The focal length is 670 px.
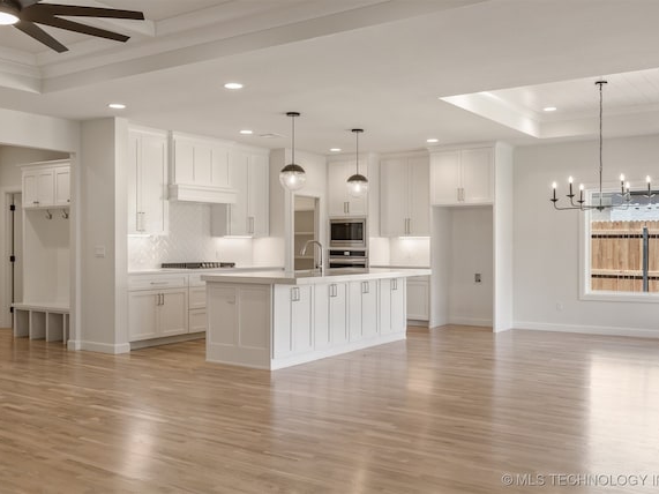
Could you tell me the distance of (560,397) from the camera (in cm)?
521

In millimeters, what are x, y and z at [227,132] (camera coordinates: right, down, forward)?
(-1297, -1467, 8600)

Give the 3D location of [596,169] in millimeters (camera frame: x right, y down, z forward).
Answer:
(3571, -1043, 8909)

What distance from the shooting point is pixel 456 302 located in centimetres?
1023

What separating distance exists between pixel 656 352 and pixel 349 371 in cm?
357

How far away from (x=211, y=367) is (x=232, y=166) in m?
3.65

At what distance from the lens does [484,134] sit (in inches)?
337

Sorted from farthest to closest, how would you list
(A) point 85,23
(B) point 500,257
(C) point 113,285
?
(B) point 500,257
(C) point 113,285
(A) point 85,23

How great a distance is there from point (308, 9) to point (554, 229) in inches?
231

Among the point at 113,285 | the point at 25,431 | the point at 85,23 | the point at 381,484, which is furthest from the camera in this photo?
the point at 113,285

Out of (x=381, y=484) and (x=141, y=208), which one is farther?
(x=141, y=208)

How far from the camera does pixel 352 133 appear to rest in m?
8.60

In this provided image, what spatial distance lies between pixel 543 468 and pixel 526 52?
299cm

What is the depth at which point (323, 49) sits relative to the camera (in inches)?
191

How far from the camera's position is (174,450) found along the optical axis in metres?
3.94

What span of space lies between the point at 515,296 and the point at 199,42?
6.22 m

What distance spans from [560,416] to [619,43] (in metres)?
2.68

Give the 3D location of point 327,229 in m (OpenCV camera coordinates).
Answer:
(-0.04, -0.28, 10.62)

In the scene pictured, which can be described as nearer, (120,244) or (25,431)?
(25,431)

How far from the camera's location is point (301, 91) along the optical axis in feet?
20.3

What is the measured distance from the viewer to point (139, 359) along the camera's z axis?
715 cm

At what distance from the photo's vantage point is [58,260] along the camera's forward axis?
29.8ft

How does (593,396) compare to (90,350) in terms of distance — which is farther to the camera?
(90,350)
